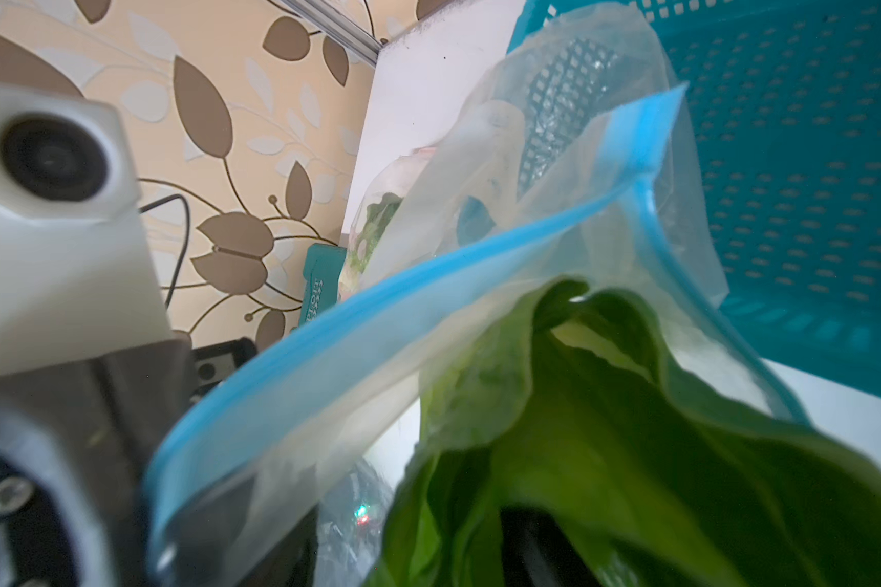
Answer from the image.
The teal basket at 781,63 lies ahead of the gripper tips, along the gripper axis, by 8.8 inches.
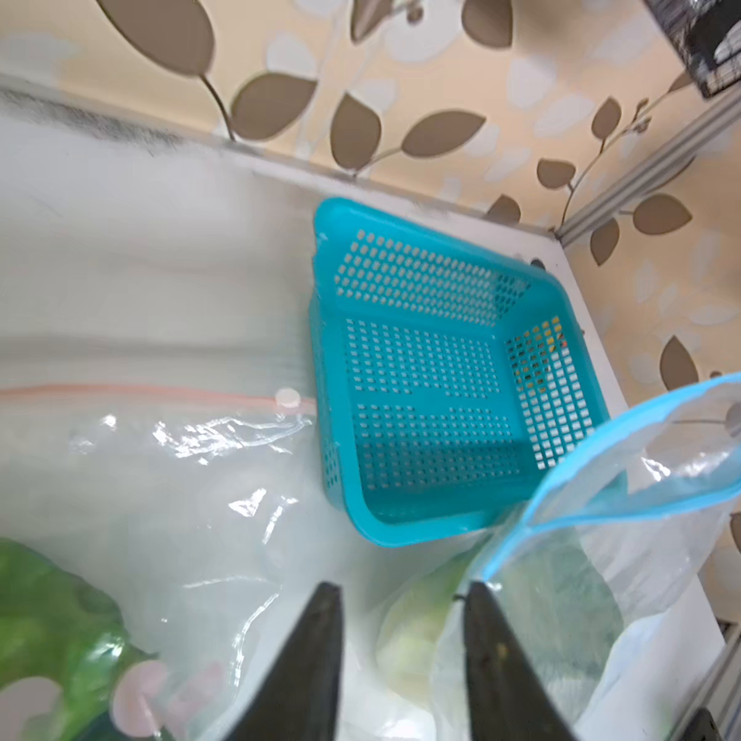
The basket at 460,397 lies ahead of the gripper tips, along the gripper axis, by 14.4 inches.
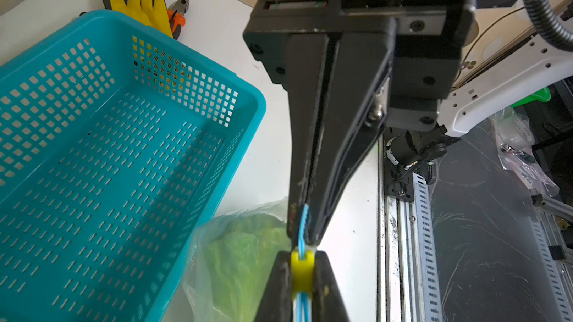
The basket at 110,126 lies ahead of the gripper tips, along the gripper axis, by 10.2 inches.
